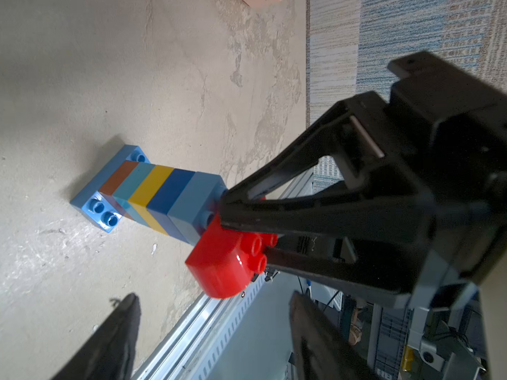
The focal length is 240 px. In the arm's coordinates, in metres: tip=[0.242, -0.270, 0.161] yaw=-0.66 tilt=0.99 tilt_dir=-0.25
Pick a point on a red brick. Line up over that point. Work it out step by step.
Red brick: at (222, 262)
Going straight down, the gripper lands at: (64, 229)
Offset right in the image ≈ 0.012 m
Offset up in the image ≈ 0.011 m (measured parallel to the ground, though from here the point appears below the landing spot)
Image right, in the arm's axes = (cos(yaw), sin(yaw)) = (cos(-0.66), sin(-0.66)) = (0.790, -0.613)
Image up, in the arm's axes = (-sin(yaw), cos(yaw)) = (0.613, 0.790)
Move = offset right × image right + offset up × image up = 0.012 × (0.790, -0.613) + 0.011 × (0.613, 0.790) = (0.016, 0.001) m
New position = tip + move = (0.242, -0.270) + (0.016, 0.001) = (0.258, -0.269) m
Distance to move = √(0.016² + 0.001²) = 0.016 m
Lined up already (within 0.02 m)? 0.016 < 0.02, so yes
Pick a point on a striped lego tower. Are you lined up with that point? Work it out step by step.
Striped lego tower: at (156, 196)
Going straight down, the gripper lands at: (64, 229)
Offset right in the image ≈ 0.025 m
Offset up in the image ≈ 0.028 m
Image right, in the arm's axes = (cos(yaw), sin(yaw)) = (cos(-0.66), sin(-0.66)) = (0.790, -0.613)
Image up, in the arm's axes = (-sin(yaw), cos(yaw)) = (0.613, 0.790)
Move = offset right × image right + offset up × image up = 0.025 × (0.790, -0.613) + 0.028 × (0.613, 0.790) = (0.037, 0.007) m
New position = tip + move = (0.242, -0.270) + (0.037, 0.007) = (0.279, -0.263) m
Distance to move = √(0.037² + 0.007²) = 0.038 m
Lined up (within 0.02 m)? 0.038 ≥ 0.02, so no
